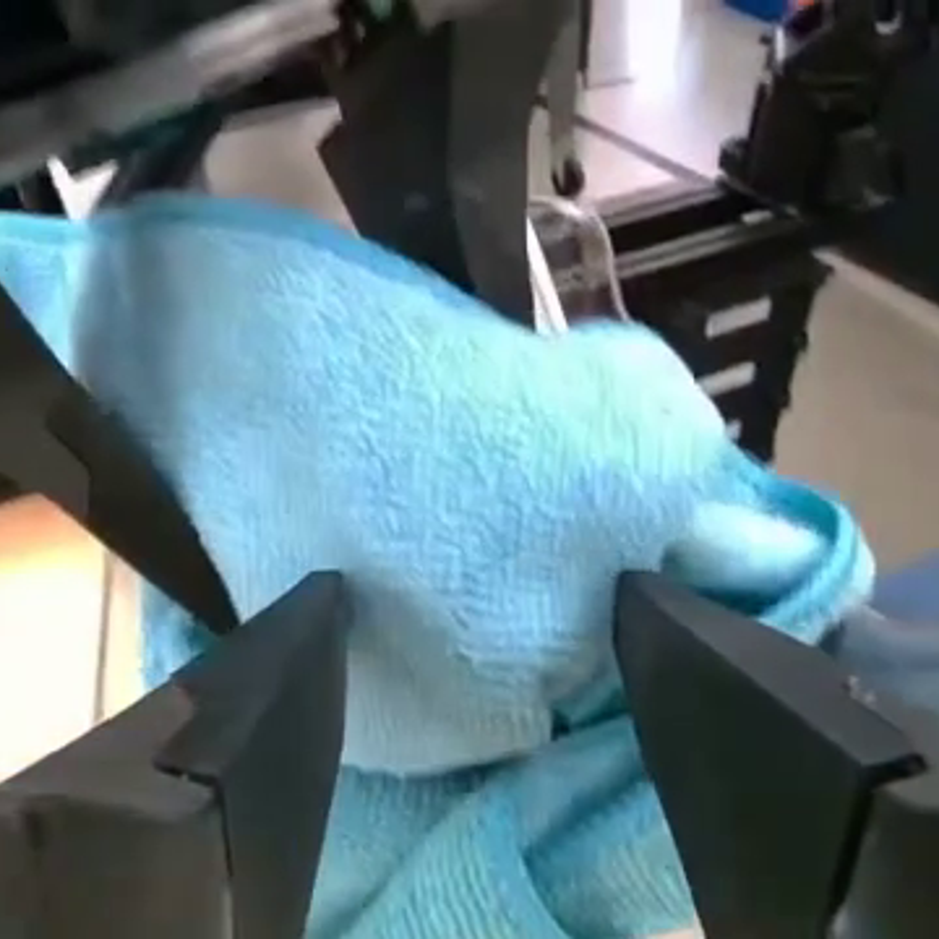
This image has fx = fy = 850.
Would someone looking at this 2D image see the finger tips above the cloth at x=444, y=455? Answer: no
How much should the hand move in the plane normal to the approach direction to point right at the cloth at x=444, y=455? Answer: 0.5 cm left and 2.1 cm up
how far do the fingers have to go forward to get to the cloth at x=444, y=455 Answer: 0.7 cm
